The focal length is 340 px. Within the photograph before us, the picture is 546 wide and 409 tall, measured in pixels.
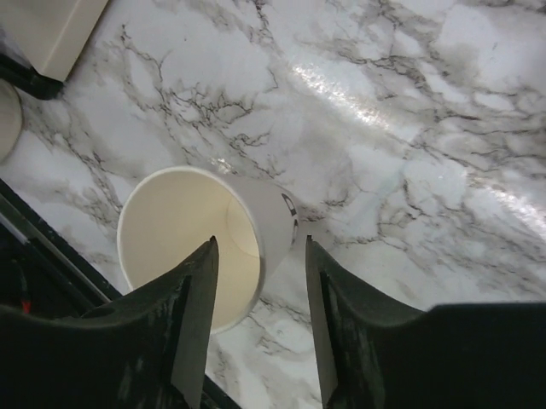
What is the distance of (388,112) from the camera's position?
23.3 centimetres

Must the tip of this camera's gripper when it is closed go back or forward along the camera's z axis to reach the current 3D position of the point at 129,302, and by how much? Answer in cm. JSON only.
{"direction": "back", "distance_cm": 6.6}

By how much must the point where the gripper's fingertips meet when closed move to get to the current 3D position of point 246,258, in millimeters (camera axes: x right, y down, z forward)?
(-17, 23, 128)

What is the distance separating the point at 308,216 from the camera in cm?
26.1

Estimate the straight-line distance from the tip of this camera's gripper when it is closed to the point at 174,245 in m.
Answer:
0.09

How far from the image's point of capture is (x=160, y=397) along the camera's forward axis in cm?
7.7

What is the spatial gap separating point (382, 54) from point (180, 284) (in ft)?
0.69

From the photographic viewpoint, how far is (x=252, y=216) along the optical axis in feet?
0.51

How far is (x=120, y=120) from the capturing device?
31.0cm

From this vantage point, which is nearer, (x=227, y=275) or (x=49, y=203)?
(x=227, y=275)

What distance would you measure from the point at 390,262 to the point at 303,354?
107 mm

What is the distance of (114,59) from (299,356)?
311 millimetres

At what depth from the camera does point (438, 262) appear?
233 mm

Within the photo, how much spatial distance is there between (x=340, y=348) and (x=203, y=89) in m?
0.25

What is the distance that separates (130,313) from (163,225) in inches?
5.33

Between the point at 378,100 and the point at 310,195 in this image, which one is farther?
the point at 310,195

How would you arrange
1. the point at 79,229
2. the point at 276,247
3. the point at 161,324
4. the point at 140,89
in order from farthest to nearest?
the point at 79,229, the point at 140,89, the point at 276,247, the point at 161,324

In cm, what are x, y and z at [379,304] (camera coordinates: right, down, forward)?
(2.5, 2.3, 7.9)

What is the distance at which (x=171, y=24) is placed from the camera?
0.921 feet

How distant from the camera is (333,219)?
0.26 metres

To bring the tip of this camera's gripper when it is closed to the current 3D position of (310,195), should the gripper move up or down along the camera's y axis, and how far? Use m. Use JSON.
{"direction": "up", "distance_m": 0.028}

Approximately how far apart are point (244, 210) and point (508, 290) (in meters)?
0.19

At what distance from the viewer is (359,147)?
0.795ft

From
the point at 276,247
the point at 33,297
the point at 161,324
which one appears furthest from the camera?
the point at 33,297

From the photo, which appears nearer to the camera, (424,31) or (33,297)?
(424,31)

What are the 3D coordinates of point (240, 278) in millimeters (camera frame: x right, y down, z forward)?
(-24, 50, 234)

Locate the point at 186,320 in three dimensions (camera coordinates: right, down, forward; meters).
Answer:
(-0.026, 0.033, 0.097)
